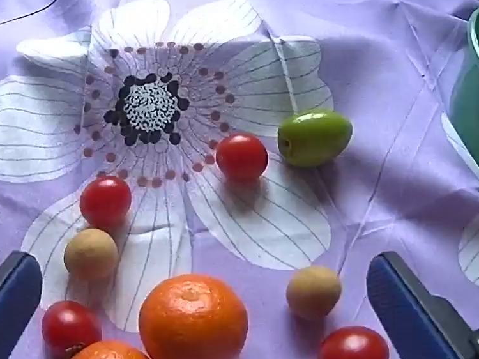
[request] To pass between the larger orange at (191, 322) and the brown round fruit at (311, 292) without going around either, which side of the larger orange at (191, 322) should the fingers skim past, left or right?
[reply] right
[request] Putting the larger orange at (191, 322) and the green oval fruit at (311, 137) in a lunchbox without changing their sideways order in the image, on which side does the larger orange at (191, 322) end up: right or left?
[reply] left
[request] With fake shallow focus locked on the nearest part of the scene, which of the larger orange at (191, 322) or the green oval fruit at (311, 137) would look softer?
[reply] the green oval fruit
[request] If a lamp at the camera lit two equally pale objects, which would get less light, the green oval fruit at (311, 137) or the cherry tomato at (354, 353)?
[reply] the green oval fruit
